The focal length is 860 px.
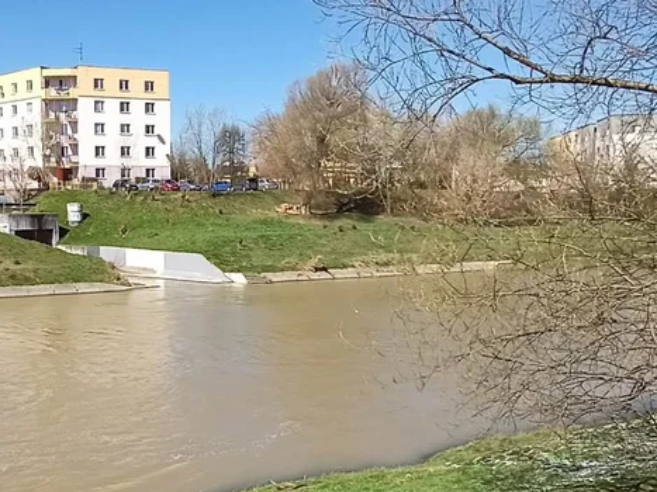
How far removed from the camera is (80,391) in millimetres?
14022

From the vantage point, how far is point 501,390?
253 inches

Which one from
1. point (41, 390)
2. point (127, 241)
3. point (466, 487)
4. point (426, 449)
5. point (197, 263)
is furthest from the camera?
point (127, 241)

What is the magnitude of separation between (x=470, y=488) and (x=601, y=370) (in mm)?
1940

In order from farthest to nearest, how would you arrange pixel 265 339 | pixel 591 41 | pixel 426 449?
pixel 265 339 → pixel 426 449 → pixel 591 41

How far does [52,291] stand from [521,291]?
80.4ft

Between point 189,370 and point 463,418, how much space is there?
5.78m

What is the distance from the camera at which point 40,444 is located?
1071cm

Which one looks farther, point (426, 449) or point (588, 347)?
point (426, 449)

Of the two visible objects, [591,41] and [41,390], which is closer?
[591,41]

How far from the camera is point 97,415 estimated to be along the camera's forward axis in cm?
1239

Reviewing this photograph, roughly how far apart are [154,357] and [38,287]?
12112 millimetres

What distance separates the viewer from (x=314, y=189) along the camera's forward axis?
44309 mm

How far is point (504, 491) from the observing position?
24.2 feet

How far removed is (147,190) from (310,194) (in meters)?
10.5

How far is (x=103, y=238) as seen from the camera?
138 ft

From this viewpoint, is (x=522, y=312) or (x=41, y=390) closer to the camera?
(x=522, y=312)

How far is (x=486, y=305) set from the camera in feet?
19.8

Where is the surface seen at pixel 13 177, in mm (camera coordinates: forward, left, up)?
(52167, 19849, 4367)

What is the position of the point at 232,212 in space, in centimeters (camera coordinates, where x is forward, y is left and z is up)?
(4636, 524, 177)

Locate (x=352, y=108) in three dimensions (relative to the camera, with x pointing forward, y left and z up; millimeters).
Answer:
(6201, -140, 955)

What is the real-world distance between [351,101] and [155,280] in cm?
2780

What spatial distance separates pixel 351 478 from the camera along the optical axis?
8.64 m
